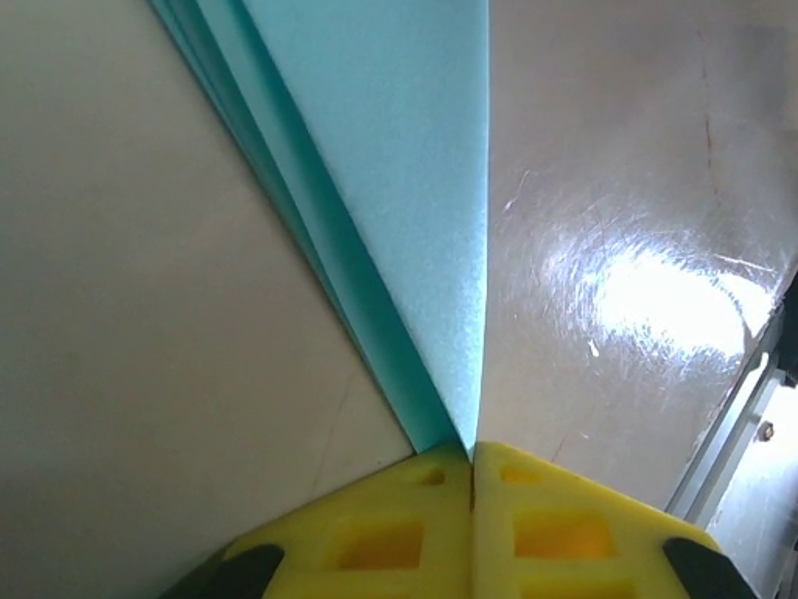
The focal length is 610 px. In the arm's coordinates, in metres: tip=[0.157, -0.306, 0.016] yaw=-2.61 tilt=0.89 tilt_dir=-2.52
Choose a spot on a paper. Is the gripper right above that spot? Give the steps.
Paper: at (385, 112)
Spot straight below the gripper: (455, 467)
Gap right in the picture ≈ -0.012 m
Gap up in the picture ≈ 0.057 m
Picture right, in the arm's axes = (cos(yaw), sin(yaw)) = (cos(-2.61), sin(-2.61)) = (-0.862, -0.507)
Picture up, in the arm's axes = (-sin(yaw), cos(yaw)) = (0.507, -0.862)
Move = gap right × picture right + gap up × picture up = -0.012 × (-0.862, -0.507) + 0.057 × (0.507, -0.862) = (0.039, -0.043) m
New position = tip + move = (0.157, -0.306) + (0.039, -0.043) = (0.196, -0.349) m
Distance to move = √(0.039² + (-0.043)²) = 0.058 m
Lined up (within 0.02 m)? 0.058 ≥ 0.02, so no
